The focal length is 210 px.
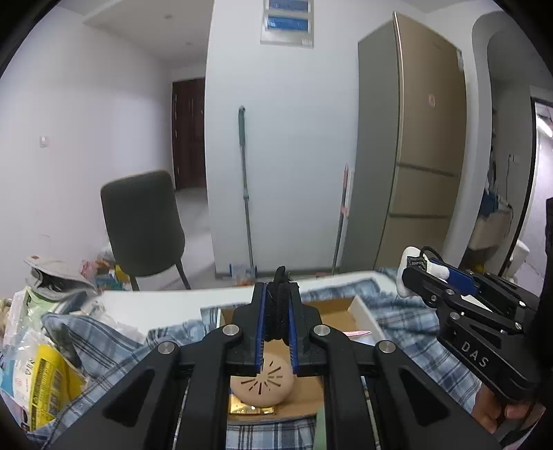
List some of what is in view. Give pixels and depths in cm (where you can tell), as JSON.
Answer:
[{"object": "dark chair", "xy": [142, 225], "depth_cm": 82.8}, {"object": "beige round puff", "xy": [263, 384], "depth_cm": 21.0}, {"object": "black fabric hair tie", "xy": [279, 312]}, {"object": "open cardboard box", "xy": [346, 313], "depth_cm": 36.0}, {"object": "gold fridge", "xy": [425, 156], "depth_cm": 78.4}, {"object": "mop", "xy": [245, 190], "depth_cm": 127.8}]

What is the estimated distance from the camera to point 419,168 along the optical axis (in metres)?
0.813

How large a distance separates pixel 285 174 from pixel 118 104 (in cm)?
216.5

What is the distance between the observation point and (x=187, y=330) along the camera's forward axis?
0.306 m

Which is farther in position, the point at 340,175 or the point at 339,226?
the point at 340,175

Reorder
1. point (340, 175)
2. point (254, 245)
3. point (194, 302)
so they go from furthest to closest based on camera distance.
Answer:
point (254, 245)
point (340, 175)
point (194, 302)

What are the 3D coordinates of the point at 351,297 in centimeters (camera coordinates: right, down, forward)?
(13.3, 11.3, 35.0)

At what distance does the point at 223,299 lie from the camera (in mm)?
401

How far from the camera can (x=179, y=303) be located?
37.6cm

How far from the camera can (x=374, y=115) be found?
0.937 m

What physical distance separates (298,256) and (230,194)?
0.670 meters

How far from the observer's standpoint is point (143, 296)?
1.245 ft

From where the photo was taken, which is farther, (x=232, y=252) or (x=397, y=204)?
(x=232, y=252)

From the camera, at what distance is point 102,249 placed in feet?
5.201

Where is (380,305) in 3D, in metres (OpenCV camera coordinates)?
(0.203, 0.140, 0.365)

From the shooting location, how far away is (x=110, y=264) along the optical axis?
1.407 metres

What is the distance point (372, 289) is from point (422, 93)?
36.23 inches

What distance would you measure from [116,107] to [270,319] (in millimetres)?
2725
